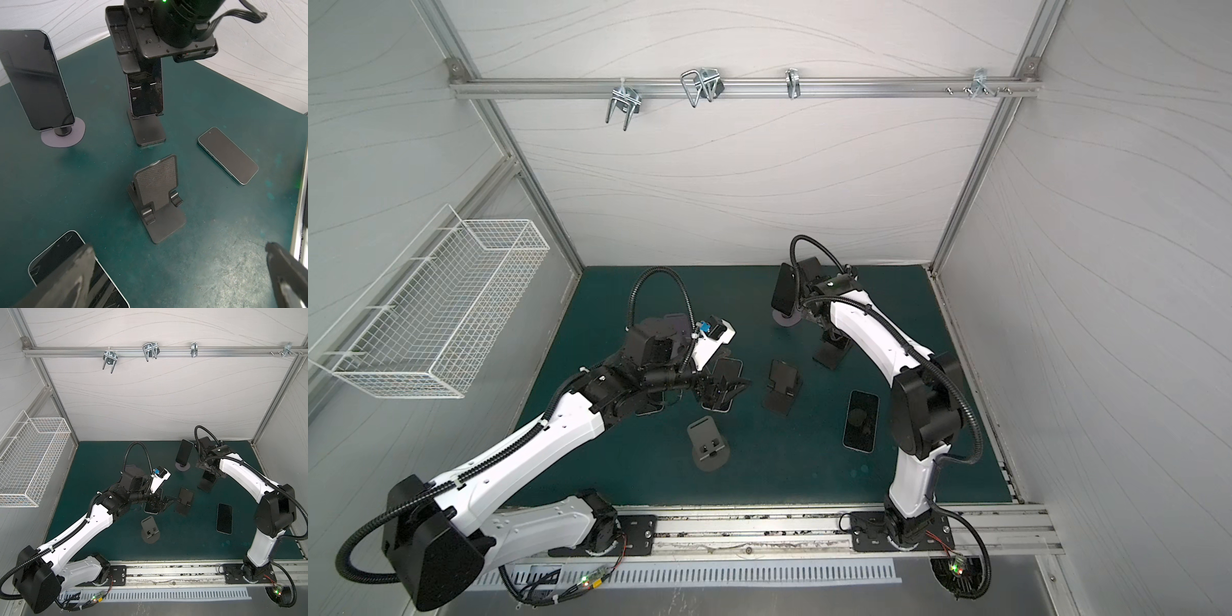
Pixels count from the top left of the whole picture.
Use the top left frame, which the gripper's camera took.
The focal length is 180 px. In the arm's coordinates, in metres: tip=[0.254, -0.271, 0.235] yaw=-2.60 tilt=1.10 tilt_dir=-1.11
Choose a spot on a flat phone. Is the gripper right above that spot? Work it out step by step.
Flat phone: at (105, 293)
Going straight down, the gripper lands at: (155, 280)
Gap right in the picture ≈ -0.069 m
Gap up in the picture ≈ -0.013 m
Picture right, in the arm's axes = (cos(yaw), sin(yaw)) = (cos(-2.60), sin(-2.60)) = (-0.857, -0.516)
Picture up, in the arm's axes = (-sin(yaw), cos(yaw)) = (0.516, -0.857)
Move = gap right * picture right + gap up * picture up = -0.069 * (-0.857, -0.516) + (-0.013) * (0.516, -0.857) = (0.052, 0.047) m
Target = tip + move = (0.254, -0.271) + (0.052, 0.047) = (0.306, -0.224) m
Distance to move = sqrt(0.052^2 + 0.047^2) = 0.070 m
Lined up (within 0.02 m)? 0.070 >= 0.02, so no
